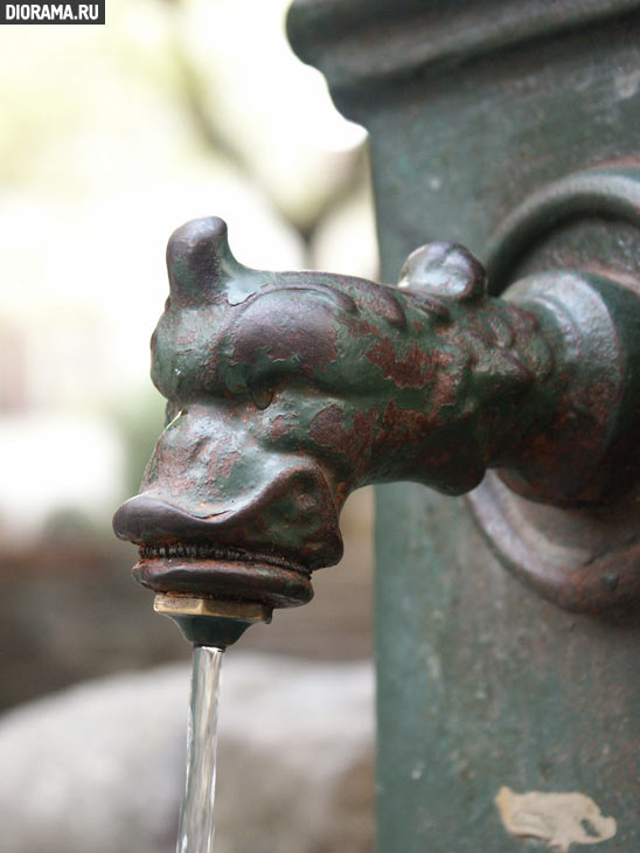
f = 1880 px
The photo places the point at (171, 580) at a depth of 416 mm.
The depth of the brass nozzle located at (211, 617) is 423 mm.
The point at (498, 165) sits 558 mm from the camera.
The point at (480, 612) has a depth from the camera of 570 mm.
In this image, the depth of the point at (596, 298) is roughly 479 mm.
Going straight from the brass nozzle located at (211, 617) to the point at (171, 580) covers 15 mm.
Between the point at (498, 165) and the point at (480, 612), the distance is 135 mm.
